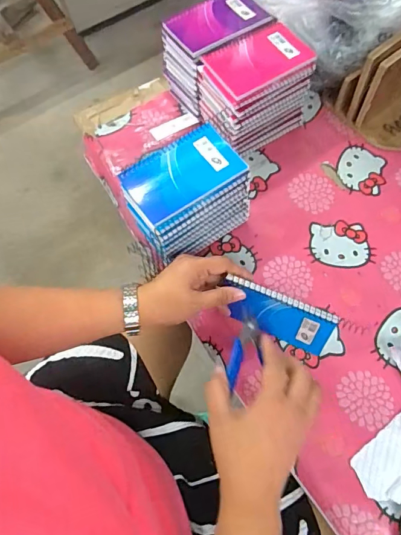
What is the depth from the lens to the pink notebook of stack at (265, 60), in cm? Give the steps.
Opposite edges: (216, 86), (302, 40)
Real size across the line of sight: about 13.1 cm
Size in pixels = sqrt((302 - 216)^2 + (86 - 40)^2) = 98 px
Focal length: about 410 px
Depth = focal length * real size / size in pixels = 410 * 13.1 / 98 = 54.8 cm
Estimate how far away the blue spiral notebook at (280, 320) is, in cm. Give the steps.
Opposite edges: (222, 281), (335, 328)
Real size across the line of sight: about 14.2 cm
Size in pixels = sqrt((335 - 222)^2 + (328 - 281)^2) = 122 px
Depth = focal length * real size / size in pixels = 410 * 14.2 / 122 = 47.7 cm
